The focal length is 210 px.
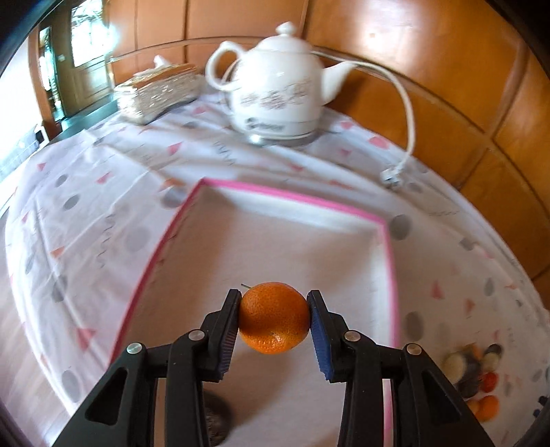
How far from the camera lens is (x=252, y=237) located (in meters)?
0.193

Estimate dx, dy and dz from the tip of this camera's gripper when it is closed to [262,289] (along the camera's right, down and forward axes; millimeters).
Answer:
(-5, -10, -27)

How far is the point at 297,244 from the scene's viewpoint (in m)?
0.195

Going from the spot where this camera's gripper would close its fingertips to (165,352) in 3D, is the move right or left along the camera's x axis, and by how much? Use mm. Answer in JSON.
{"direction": "left", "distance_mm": 41}

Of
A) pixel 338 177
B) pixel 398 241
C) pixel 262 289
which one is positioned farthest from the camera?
pixel 338 177

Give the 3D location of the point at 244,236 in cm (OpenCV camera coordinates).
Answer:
(-2.7, -0.3, 19.3)

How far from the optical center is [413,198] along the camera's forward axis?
0.901 feet

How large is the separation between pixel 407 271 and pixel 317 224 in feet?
0.376

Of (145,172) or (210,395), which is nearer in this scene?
(210,395)

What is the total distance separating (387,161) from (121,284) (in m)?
0.420

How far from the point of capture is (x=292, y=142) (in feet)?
0.987

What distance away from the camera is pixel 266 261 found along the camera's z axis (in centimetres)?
18.2

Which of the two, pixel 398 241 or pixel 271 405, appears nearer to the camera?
pixel 271 405

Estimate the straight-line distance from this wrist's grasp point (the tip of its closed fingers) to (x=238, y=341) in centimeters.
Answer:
4.8

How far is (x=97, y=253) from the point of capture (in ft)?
0.539

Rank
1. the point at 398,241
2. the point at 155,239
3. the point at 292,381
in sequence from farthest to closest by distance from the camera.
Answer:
the point at 398,241, the point at 155,239, the point at 292,381

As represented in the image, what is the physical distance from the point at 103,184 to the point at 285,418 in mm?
342

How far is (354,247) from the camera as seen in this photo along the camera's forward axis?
199mm

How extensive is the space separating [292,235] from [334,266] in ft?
0.162

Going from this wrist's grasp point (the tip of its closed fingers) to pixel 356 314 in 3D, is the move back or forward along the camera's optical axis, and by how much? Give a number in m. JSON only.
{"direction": "forward", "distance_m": 0.030}

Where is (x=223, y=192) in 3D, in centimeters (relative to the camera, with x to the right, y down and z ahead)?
(-5.0, -4.6, 20.2)

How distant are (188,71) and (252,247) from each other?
1.433 ft

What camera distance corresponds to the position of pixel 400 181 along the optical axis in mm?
256

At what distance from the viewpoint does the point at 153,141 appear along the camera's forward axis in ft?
0.931

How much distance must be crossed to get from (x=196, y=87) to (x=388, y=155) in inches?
17.57

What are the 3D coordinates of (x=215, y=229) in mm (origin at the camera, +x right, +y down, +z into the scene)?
(-55, -10, 193)

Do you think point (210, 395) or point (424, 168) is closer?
point (210, 395)
